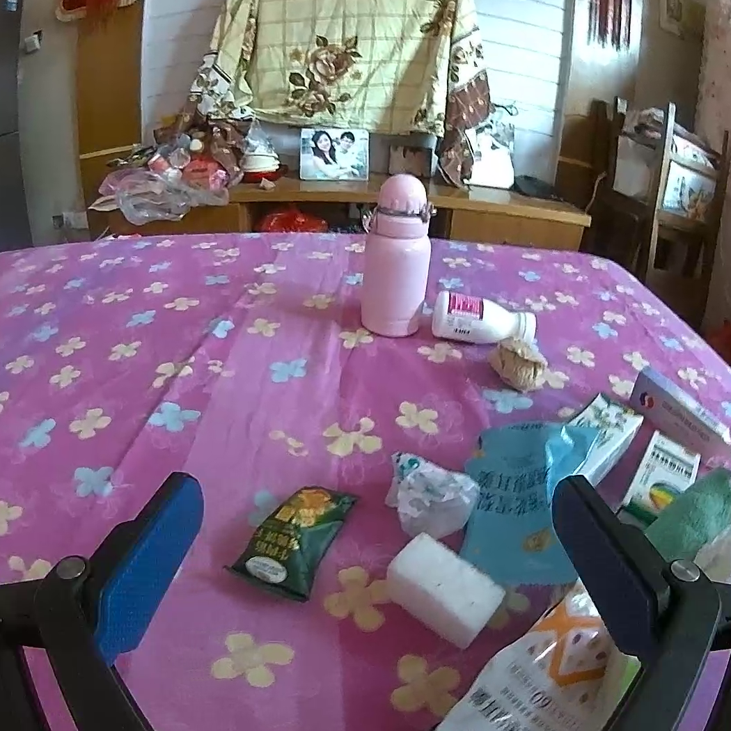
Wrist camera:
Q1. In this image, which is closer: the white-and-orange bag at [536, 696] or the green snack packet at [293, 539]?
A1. white-and-orange bag

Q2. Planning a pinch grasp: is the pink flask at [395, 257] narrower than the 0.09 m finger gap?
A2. Yes.

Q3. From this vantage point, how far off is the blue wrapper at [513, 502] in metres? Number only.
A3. 0.245

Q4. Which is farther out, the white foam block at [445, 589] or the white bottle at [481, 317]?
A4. white bottle

